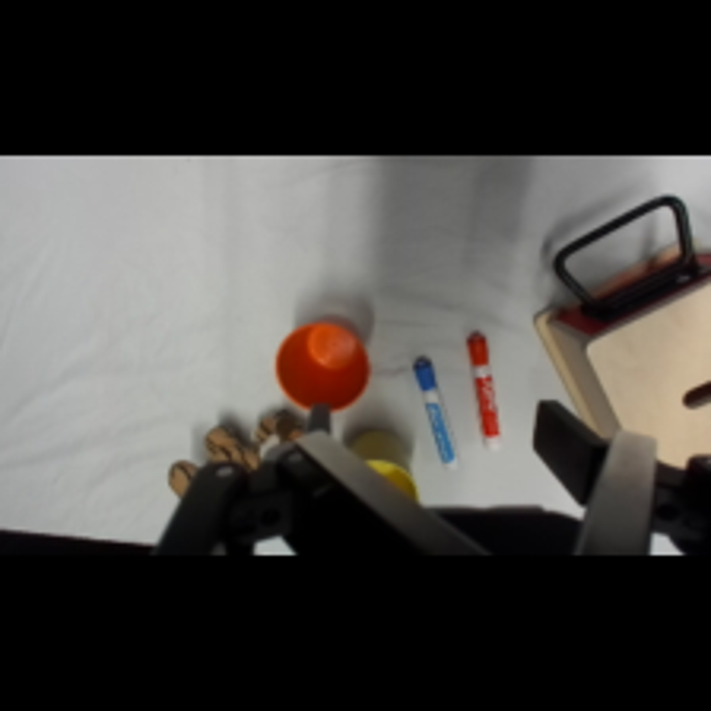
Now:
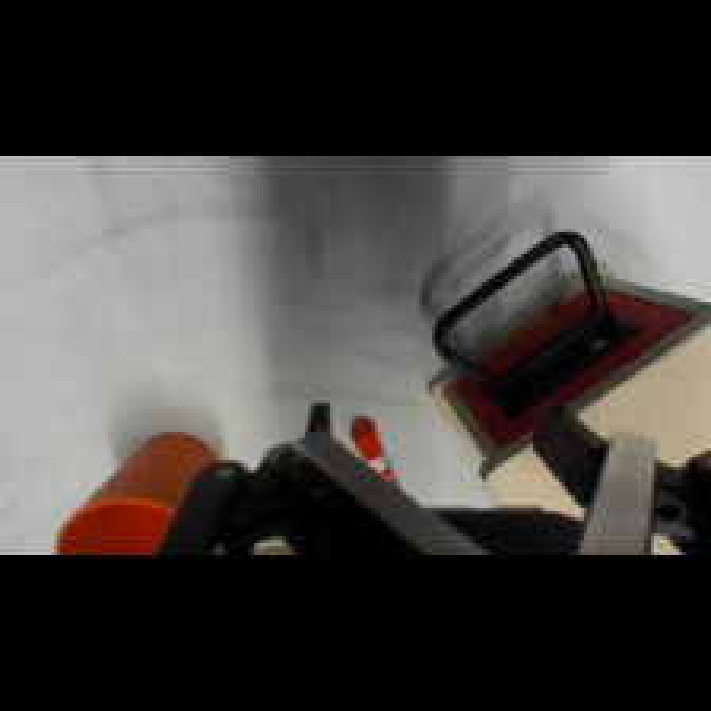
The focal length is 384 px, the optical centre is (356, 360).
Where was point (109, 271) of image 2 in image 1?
[332, 192]
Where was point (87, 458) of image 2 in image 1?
[278, 325]
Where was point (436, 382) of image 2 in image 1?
[541, 314]
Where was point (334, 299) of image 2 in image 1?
[477, 235]
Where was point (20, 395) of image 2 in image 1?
[251, 269]
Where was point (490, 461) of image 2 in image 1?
[589, 340]
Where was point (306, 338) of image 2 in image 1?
[450, 261]
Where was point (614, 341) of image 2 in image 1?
[697, 276]
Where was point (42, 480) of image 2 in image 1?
[244, 335]
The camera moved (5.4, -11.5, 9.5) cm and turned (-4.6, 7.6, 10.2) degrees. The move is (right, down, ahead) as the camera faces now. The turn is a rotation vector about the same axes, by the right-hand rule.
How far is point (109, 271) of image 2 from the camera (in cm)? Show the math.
In image 1: (332, 192)
Lens distortion: small
Without the rotation = (332, 192) rotated by (4.6, -7.6, -10.2) degrees = (244, 162)
Parallax in x = 244 - 109 = 135 px
Pixels from centre = 244 - 356 = -112 px
Depth = (focal length * move right - pixels from centre * move ahead) / parallax = (384 * 5.4 - (-112) * 9.5) / 135 = (2073.6 - (-1064)) / 135 = 3137.6 / 135 = 23.2 cm
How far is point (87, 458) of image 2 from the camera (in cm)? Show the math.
In image 1: (278, 325)
Lens distortion: small
Without the rotation = (278, 325) rotated by (4.6, -7.6, -10.2) degrees = (214, 312)
Parallax in y = 312 - 458 = -146 px
Pixels from centre = 312 - 360 = -48 px
Depth = (focal length * move down - pixels from centre * move ahead) / parallax = (384 * (-11.5) - (-48) * 9.5) / (-146) = (-4416 - (-456)) / (-146) = -3960 / (-146) = 27.1 cm
